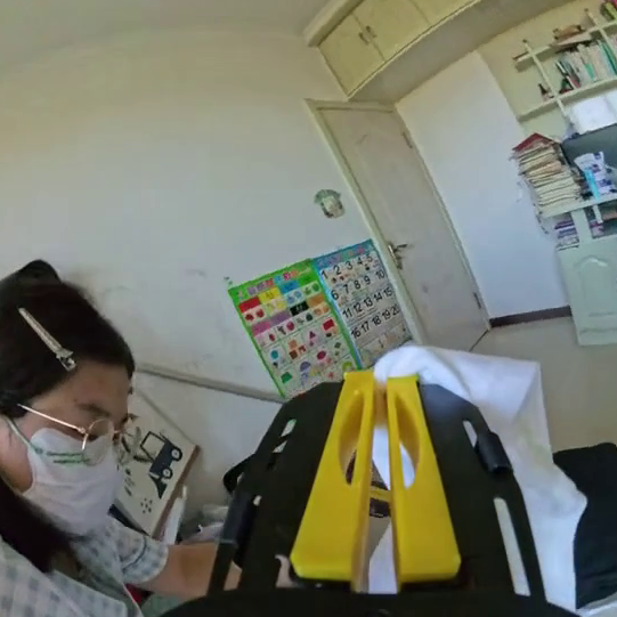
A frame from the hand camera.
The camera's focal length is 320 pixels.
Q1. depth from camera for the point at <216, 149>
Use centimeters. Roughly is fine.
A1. Estimated at 143 centimeters.

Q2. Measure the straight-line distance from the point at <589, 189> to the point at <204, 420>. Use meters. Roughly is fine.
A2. roughly 2.06 meters

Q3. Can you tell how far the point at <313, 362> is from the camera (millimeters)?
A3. Depth: 1431 millimeters.

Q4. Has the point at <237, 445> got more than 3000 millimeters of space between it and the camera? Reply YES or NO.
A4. NO.

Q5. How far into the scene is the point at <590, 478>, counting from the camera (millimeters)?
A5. It's roughly 269 millimeters from the lens.

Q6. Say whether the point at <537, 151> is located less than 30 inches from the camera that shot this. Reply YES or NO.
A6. NO.

